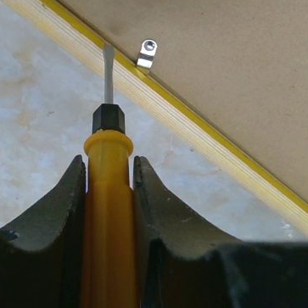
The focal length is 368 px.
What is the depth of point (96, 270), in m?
0.100
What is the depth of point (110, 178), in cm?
12.3
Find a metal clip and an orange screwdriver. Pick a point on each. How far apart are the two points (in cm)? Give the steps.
Metal clip: pixel (146, 54), depth ~ 19.9 cm
Orange screwdriver: pixel (109, 156), depth ~ 13.0 cm
Difference across the image ~ 5.2 cm
Depth difference = 19.9 - 13.0 = 6.9 cm
Distance = sqrt(difference across the image**2 + depth difference**2) = sqrt(5.2**2 + 6.9**2) = 8.6 cm
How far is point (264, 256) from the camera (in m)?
0.034
